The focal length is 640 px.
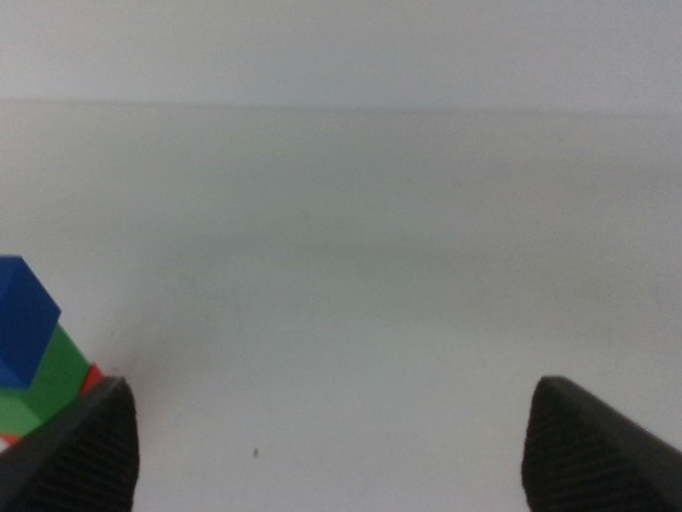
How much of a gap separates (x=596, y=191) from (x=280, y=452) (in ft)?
1.074

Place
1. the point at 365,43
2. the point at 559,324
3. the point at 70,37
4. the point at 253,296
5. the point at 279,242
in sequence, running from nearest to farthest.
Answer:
the point at 559,324, the point at 253,296, the point at 279,242, the point at 365,43, the point at 70,37

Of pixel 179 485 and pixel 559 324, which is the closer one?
pixel 179 485

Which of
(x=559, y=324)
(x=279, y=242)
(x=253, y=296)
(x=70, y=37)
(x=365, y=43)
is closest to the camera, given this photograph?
(x=559, y=324)

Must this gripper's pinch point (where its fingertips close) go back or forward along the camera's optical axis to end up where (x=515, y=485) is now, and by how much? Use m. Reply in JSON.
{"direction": "forward", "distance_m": 0.268}

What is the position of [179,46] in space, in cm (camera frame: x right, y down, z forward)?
(-15.3, -20.0, 60.4)

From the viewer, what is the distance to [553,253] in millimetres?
500

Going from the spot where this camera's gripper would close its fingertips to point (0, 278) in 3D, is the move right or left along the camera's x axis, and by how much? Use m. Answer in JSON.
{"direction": "left", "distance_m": 0.171}

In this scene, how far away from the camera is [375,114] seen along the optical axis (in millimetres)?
626

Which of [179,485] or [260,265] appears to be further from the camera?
[260,265]

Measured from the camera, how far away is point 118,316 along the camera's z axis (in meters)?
0.489

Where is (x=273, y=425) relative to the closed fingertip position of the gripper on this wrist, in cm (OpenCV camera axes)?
(-4.2, 7.9, 30.2)

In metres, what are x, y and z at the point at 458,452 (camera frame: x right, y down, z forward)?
(0.071, 0.121, 0.402)

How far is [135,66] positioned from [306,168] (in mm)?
210

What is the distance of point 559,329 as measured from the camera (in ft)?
1.494

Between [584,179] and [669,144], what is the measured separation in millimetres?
84

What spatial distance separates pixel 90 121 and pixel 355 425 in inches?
17.42

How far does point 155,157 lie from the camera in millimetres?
613

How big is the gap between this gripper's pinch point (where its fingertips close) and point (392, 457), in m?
0.300

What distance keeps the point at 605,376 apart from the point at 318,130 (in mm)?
333

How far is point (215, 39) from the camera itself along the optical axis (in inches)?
23.29

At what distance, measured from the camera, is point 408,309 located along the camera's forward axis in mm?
475

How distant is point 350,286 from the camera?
0.493 meters

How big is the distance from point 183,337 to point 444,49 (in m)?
0.328

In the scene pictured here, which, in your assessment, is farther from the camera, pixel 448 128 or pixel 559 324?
pixel 448 128

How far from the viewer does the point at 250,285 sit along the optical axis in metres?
0.501

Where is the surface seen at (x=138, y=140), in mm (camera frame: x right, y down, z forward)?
(-203, -116, 632)
